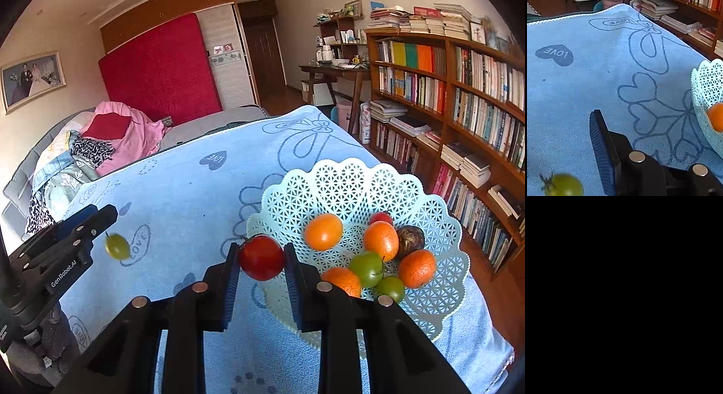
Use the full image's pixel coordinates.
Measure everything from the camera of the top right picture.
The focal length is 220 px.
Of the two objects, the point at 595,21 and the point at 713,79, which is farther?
the point at 595,21

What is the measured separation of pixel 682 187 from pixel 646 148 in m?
0.18

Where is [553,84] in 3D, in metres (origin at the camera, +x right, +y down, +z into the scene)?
(-0.105, -0.020, 0.305)

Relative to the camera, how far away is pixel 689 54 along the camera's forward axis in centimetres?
44.1

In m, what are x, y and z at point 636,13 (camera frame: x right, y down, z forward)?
(0.042, -0.230, 0.567)

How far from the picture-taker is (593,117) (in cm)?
11.8

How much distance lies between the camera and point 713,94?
0.33 m

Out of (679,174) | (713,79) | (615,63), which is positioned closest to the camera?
(679,174)

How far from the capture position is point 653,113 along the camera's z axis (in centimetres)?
29.8

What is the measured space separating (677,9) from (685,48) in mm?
1511

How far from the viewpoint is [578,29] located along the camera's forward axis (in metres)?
0.45

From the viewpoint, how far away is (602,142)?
97mm

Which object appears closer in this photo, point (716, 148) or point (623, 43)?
point (716, 148)

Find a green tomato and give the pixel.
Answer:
[563, 189]

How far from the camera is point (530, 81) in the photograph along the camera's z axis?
0.983 feet

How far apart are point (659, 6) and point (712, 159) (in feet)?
5.43

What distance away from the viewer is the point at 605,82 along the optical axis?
33.0 cm

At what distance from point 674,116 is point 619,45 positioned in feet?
0.61
